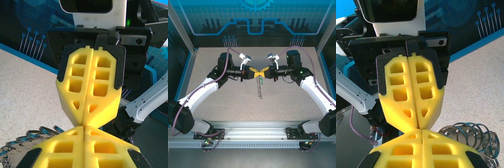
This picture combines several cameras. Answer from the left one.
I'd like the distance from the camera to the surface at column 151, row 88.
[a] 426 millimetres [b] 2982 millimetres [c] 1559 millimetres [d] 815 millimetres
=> a
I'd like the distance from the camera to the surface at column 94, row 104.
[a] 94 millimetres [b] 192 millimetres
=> a
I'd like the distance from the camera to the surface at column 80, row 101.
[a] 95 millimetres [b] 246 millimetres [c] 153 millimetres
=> a
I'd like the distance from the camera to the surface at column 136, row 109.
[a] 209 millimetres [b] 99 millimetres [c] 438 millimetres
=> c
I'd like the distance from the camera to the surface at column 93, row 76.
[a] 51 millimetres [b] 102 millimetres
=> b
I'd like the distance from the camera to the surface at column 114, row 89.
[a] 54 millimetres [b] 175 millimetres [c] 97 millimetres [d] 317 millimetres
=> c
